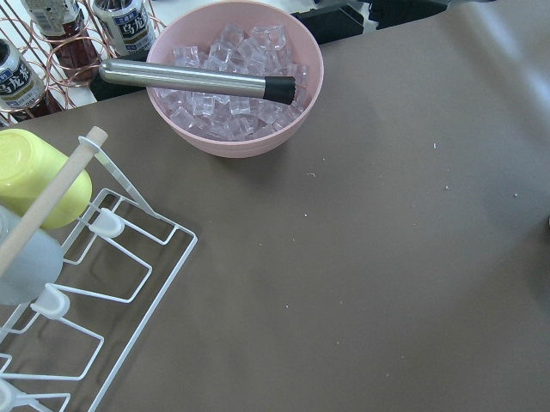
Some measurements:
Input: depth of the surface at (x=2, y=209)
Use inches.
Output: 12.5in
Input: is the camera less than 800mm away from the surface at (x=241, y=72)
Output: Yes
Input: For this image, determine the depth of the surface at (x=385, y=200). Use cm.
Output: 49.3cm
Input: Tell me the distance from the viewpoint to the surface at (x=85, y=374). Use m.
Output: 0.416m
